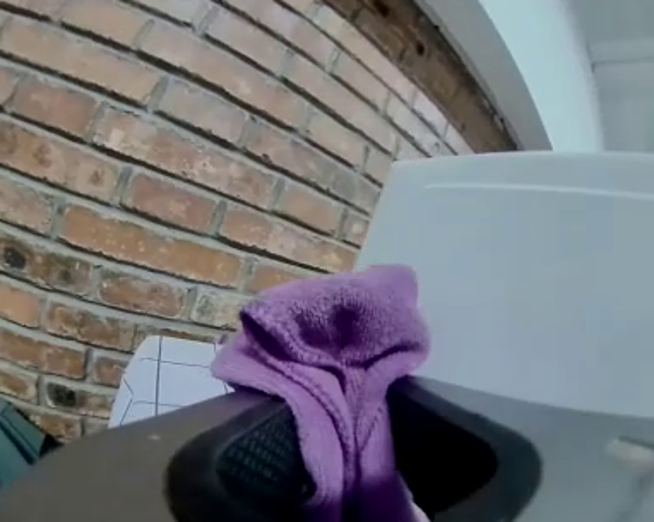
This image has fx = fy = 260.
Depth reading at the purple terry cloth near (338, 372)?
8.6 cm
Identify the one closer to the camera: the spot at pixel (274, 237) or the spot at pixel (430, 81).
the spot at pixel (274, 237)
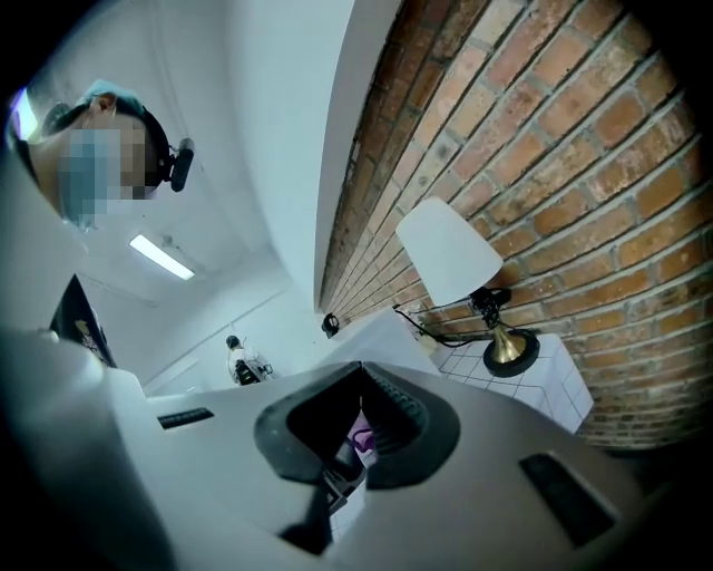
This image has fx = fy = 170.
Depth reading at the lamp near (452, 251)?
25.1 cm
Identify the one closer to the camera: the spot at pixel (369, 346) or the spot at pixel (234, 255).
the spot at pixel (369, 346)
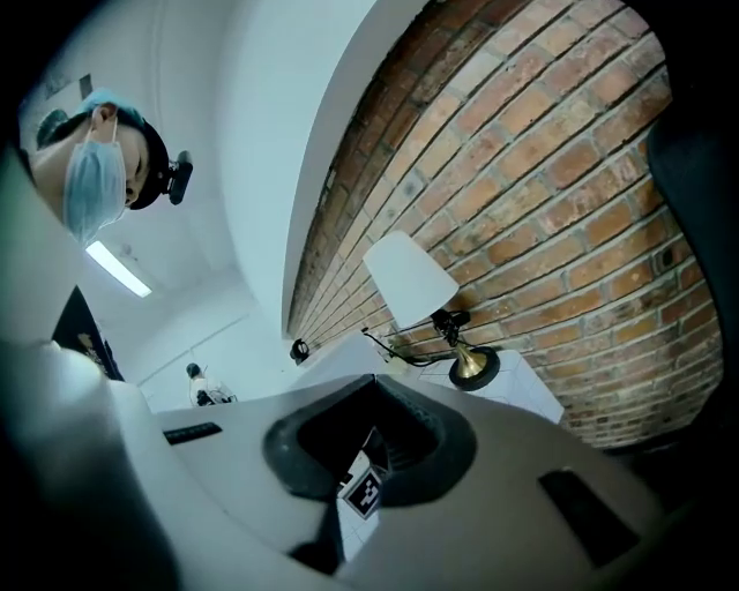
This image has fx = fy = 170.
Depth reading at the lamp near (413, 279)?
32.2 cm
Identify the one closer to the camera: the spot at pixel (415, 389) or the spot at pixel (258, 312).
the spot at pixel (415, 389)
